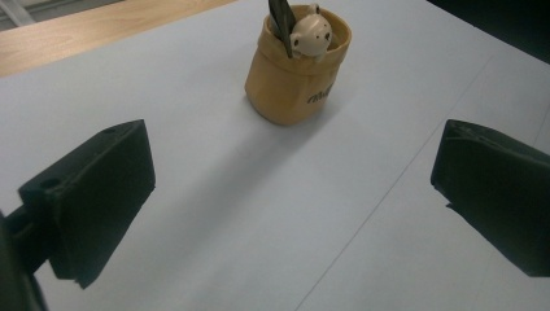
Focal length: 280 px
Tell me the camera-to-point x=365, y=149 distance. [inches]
About 10.6 in

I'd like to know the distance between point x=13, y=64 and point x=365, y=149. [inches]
About 14.0 in

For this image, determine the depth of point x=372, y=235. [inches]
About 8.6 in

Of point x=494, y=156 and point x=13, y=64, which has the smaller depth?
Point x=494, y=156

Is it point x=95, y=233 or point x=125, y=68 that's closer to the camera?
Point x=95, y=233

